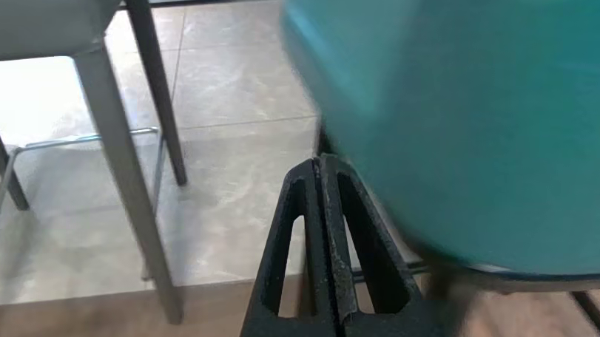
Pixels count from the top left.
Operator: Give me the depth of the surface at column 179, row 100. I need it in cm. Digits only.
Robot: 157.0
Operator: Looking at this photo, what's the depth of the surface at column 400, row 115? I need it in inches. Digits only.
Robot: 9.9
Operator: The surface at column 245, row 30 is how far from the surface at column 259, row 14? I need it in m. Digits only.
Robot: 0.182
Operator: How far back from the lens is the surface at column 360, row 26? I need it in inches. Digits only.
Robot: 15.9
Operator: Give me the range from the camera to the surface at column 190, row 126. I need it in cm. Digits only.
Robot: 144.3
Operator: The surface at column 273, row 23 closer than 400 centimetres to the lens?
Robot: Yep
